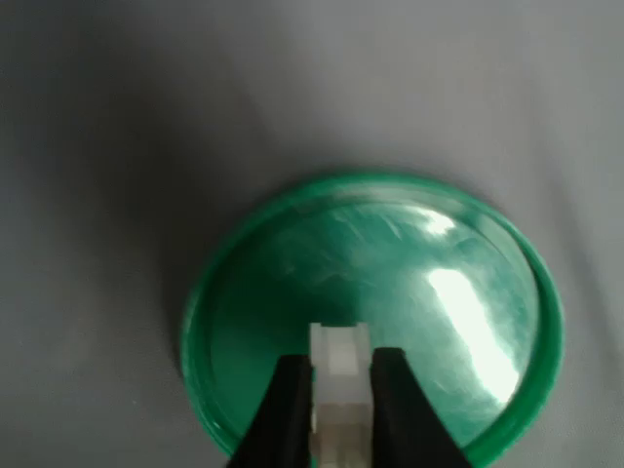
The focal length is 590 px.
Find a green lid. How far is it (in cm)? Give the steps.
Location: (487, 428)
Edge pixels: (188, 308), (561, 326)
Span in the image = √((561 − 188)² + (326 − 308)²) = 373 px
True span ≈ 8.8 cm
Depth = focal length × true span / span in the image = 590 × 8.8 / 373 = 13.9 cm
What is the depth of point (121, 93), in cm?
12.3
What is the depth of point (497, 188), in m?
0.132
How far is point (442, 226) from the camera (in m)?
0.131
